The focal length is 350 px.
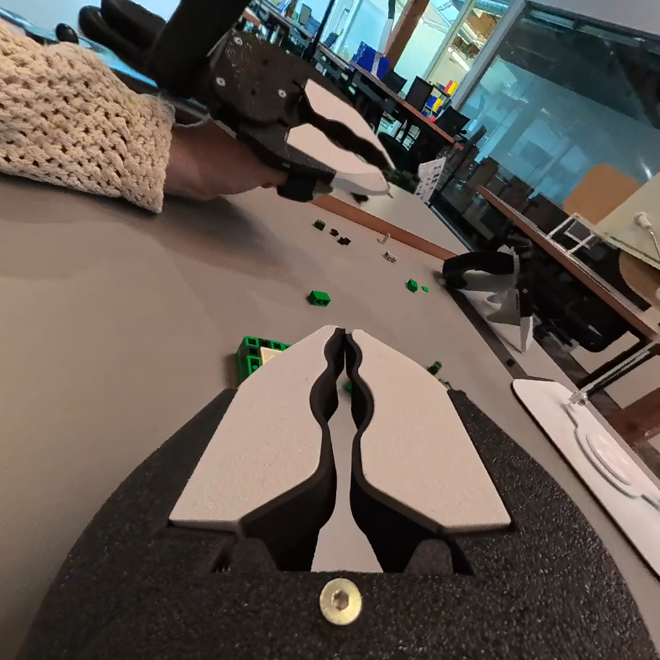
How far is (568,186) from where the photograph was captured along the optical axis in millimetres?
3915

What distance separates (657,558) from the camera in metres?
0.279

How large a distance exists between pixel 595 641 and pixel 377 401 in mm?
57

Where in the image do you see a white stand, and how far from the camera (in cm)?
(606, 474), 33.5 cm

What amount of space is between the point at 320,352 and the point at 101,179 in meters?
0.227

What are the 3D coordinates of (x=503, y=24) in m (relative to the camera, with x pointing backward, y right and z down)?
(-4.776, 2.245, -3.877)

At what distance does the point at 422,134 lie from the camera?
3233 millimetres

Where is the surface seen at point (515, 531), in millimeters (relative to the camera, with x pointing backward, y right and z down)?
(-58, 33, 36)

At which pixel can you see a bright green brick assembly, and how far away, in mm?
(254,354), 206 mm

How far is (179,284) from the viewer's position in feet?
0.780

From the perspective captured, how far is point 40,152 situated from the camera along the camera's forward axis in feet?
0.741

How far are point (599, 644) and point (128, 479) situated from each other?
0.083 metres

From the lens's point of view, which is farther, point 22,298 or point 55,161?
point 55,161

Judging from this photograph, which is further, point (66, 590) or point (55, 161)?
point (55, 161)

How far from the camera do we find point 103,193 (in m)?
0.260

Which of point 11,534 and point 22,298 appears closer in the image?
point 11,534

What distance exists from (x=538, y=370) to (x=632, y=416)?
6.877 ft

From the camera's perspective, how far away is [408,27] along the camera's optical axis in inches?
173.03

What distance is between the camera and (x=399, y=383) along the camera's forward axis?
9.5cm
